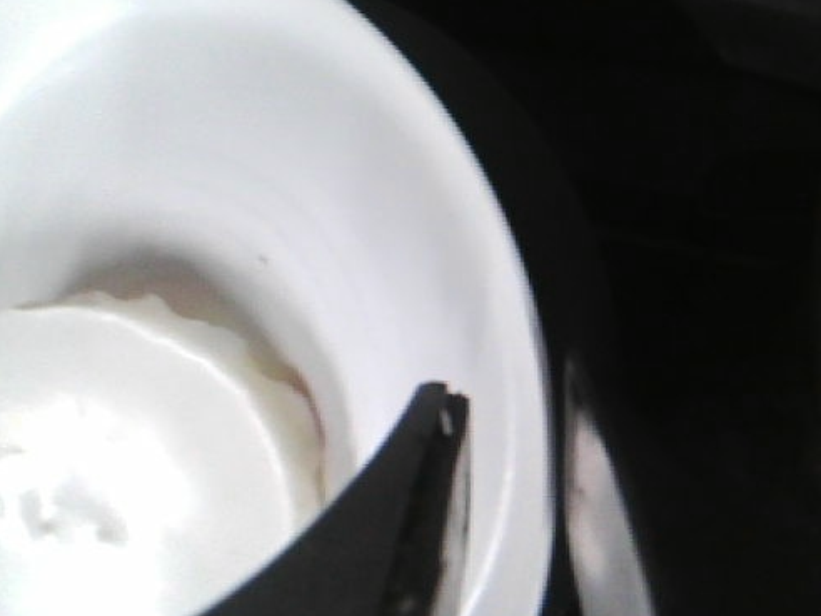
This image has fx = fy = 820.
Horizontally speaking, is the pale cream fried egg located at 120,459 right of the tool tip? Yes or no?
No.
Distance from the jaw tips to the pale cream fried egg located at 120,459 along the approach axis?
1.9 inches.
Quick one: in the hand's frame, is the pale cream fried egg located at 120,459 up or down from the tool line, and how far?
1.6 inches down.
